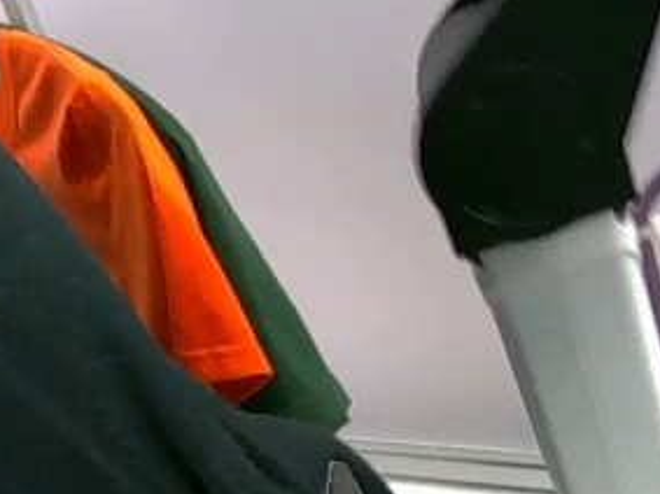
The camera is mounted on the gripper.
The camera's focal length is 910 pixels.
- which is nearer, the point at (x=525, y=47) or the point at (x=493, y=476)
= point at (x=525, y=47)
- Estimate depth: the point at (x=577, y=287). Give it in cm.
= 31.8
- distance from camera to the point at (x=616, y=376)? Give it in cm.
= 33.2
- Estimate the distance from the camera to the point at (x=82, y=122). Give it in cm.
= 54.8
- For this image, is the camera closer to the point at (x=159, y=271) or not, when compared with the point at (x=549, y=64)?
= No.
